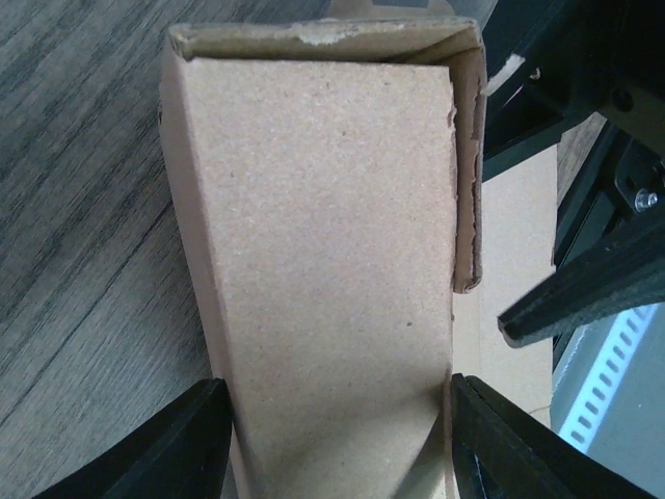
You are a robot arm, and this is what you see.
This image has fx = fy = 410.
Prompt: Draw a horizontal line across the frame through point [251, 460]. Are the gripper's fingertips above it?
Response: Yes.

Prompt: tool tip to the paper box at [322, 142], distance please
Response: 6.1 cm.

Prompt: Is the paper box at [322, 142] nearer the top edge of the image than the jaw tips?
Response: Yes.

